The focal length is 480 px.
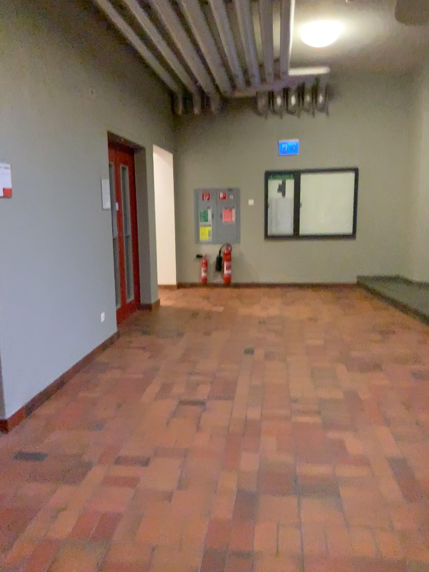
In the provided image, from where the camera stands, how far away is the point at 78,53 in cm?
410

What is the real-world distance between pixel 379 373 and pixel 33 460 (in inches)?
114

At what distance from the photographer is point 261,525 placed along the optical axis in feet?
7.09

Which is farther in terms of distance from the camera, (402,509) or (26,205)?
(26,205)

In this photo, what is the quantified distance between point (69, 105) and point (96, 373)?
2279 mm

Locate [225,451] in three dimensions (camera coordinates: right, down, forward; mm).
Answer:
(72, 1022, 2838)

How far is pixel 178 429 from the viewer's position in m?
3.13

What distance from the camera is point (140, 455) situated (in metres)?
2.80

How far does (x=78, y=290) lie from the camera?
4.18m

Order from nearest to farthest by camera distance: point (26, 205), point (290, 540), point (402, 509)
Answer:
1. point (290, 540)
2. point (402, 509)
3. point (26, 205)

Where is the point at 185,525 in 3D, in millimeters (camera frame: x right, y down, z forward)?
(-128, 1116, 2166)

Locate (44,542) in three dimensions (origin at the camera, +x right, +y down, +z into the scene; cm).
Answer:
(-73, 114, 206)

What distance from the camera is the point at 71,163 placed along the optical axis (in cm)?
397

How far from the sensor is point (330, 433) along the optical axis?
3.05 metres

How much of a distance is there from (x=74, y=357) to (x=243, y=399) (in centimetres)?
155

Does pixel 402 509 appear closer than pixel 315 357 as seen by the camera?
Yes

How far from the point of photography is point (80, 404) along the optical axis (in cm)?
352

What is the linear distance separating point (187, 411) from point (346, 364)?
1.75 metres

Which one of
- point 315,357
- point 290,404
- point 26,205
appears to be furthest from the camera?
point 315,357

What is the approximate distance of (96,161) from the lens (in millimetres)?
4559

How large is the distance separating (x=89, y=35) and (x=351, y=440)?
399 centimetres

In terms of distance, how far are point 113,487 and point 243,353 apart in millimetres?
2483
